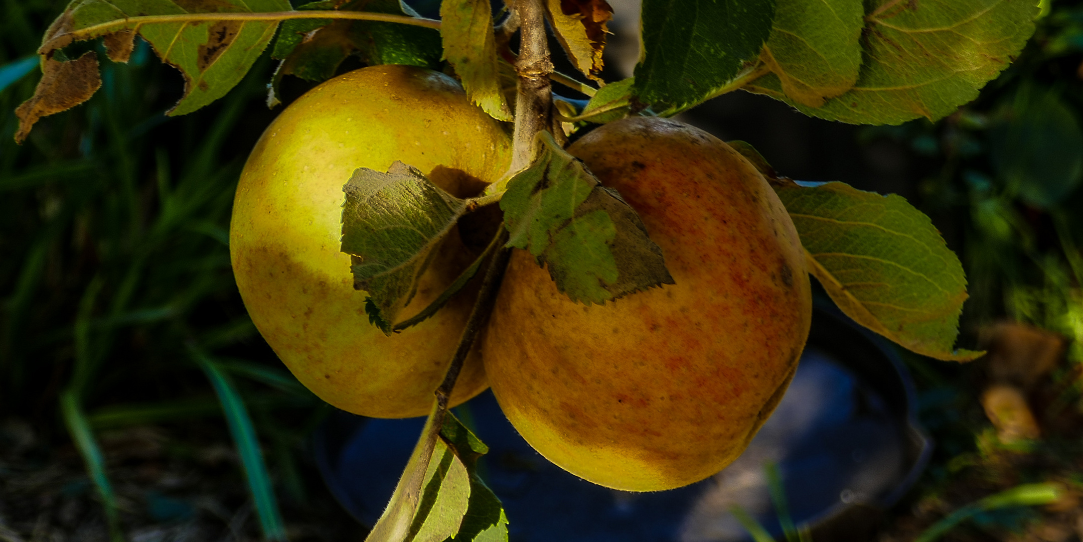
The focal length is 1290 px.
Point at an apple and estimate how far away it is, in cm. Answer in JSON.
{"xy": [657, 338], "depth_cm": 24.6}
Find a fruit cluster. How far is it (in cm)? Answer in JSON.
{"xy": [533, 338], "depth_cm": 25.3}
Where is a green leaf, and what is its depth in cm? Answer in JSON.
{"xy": [883, 265], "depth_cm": 28.3}
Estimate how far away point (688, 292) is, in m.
0.246
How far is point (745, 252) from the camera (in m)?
0.251
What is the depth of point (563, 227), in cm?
22.8
